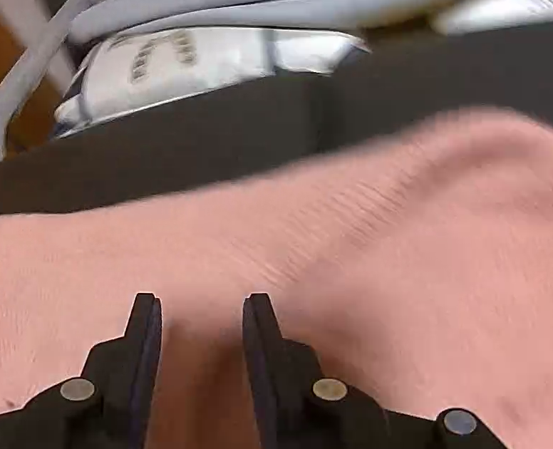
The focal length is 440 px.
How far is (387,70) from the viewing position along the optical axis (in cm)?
28.7

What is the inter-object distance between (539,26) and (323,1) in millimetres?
328

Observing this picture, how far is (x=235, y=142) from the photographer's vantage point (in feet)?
0.988

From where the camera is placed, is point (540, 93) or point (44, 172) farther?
point (44, 172)

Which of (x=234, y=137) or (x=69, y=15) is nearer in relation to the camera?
(x=234, y=137)

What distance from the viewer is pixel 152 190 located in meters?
0.305

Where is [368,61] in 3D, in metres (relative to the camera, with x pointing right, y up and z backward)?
(0.069, 0.115, -0.301)

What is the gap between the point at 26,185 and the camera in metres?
0.383

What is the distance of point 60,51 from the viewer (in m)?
0.746

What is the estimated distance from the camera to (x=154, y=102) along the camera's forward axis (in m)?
0.611

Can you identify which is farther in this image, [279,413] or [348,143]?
[348,143]

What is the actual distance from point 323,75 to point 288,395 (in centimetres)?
27.1

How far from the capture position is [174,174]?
1.005 ft

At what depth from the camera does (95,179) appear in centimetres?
34.1

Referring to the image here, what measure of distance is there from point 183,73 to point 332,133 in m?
0.375

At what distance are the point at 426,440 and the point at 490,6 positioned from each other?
549 millimetres

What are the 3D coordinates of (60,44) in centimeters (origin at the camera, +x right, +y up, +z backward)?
(-41.4, 35.1, -73.8)
